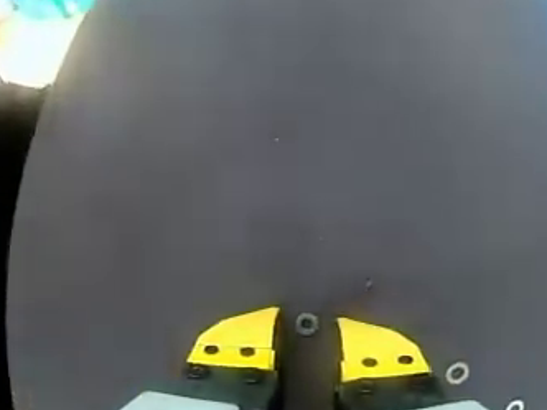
deeper object, the dark table at 267,41 vs the small metal washer at 307,323:
The dark table.
point 219,358 camera depth:
7.9 centimetres.
point 327,149 observed depth:
14.2 centimetres.
point 331,330 camera distance:
12.6 centimetres.
the small metal washer at 307,323 → point 331,330 length:
1.0 centimetres.
depth to point 46,10:
113.4 centimetres.
